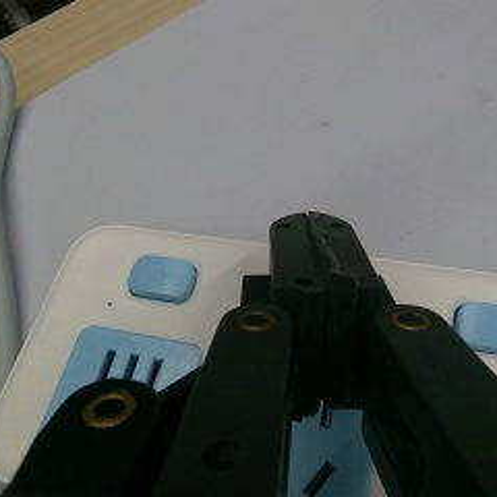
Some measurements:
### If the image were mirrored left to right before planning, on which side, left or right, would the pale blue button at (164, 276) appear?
right

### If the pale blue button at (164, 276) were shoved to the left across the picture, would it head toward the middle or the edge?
the edge

